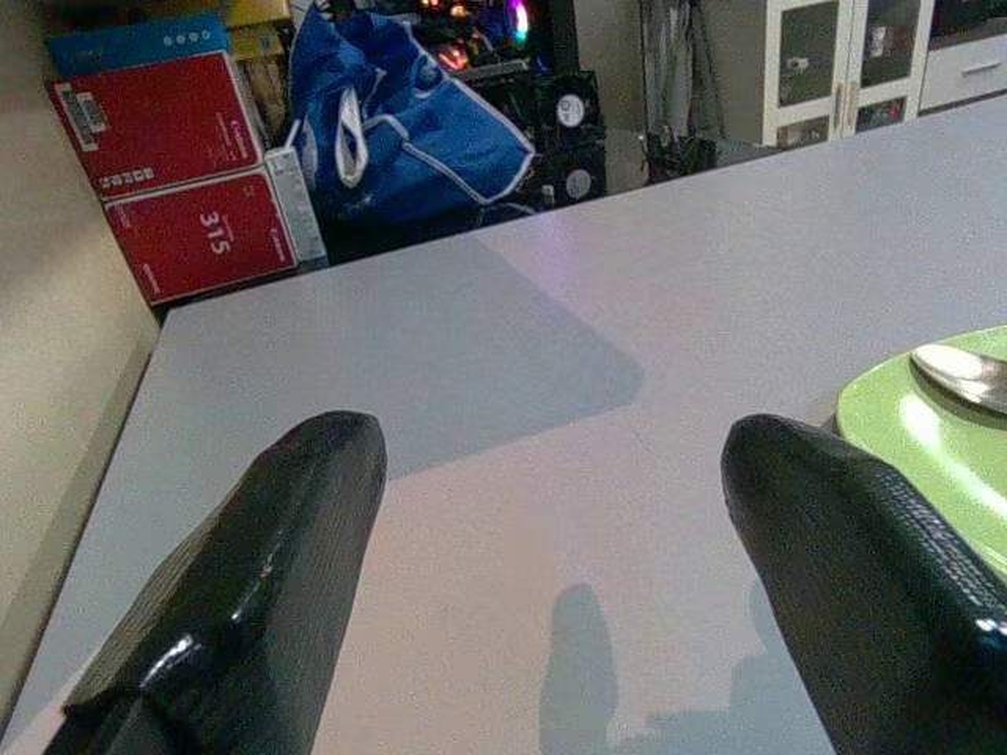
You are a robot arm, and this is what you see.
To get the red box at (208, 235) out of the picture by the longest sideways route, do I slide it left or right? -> right
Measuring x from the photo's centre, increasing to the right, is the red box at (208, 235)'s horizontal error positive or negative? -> negative
